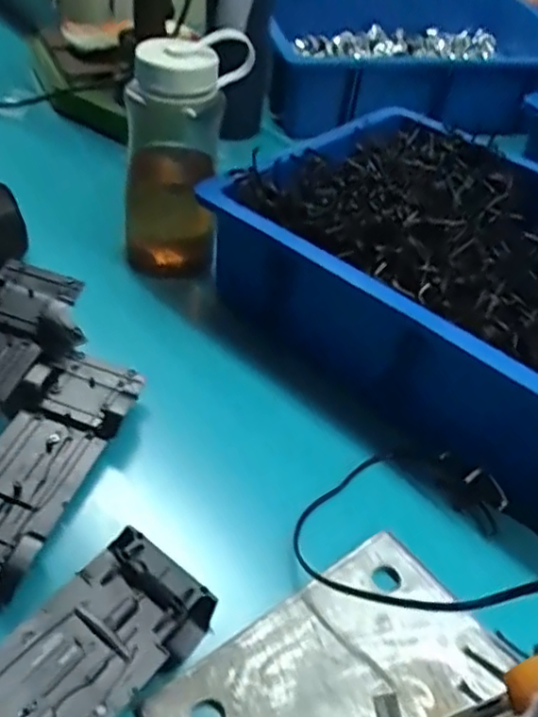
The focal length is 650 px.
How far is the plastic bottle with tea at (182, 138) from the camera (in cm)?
61.5
